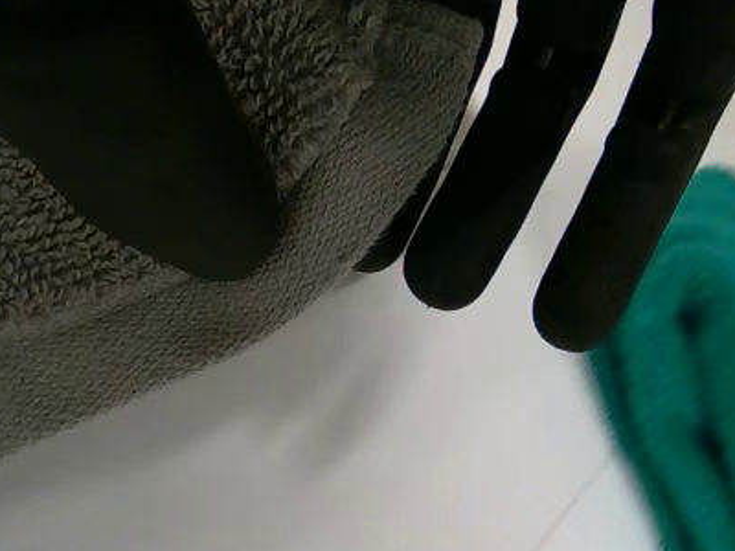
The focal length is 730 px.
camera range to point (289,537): 18 centimeters
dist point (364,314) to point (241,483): 7 centimeters
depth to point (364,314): 22 centimeters
